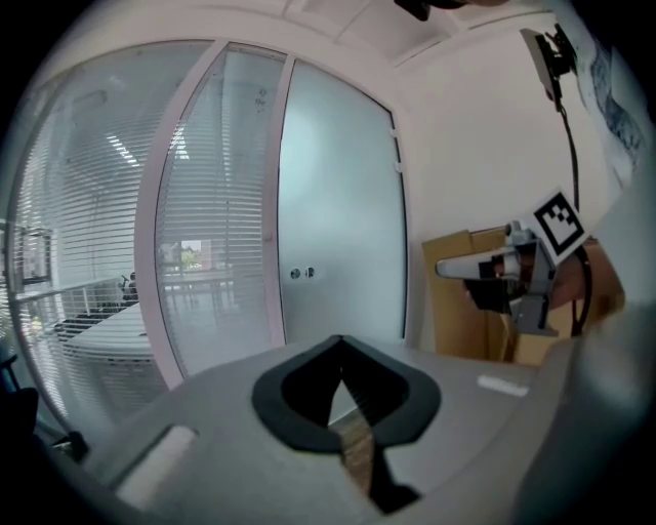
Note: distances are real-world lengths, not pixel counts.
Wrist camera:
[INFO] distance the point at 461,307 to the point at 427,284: 0.345 m.
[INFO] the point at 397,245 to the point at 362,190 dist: 0.414 m.
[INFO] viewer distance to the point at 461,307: 0.675 m.
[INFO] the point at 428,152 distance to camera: 0.910 m.
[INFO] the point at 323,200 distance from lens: 0.659 m.
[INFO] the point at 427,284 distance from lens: 1.011 m.
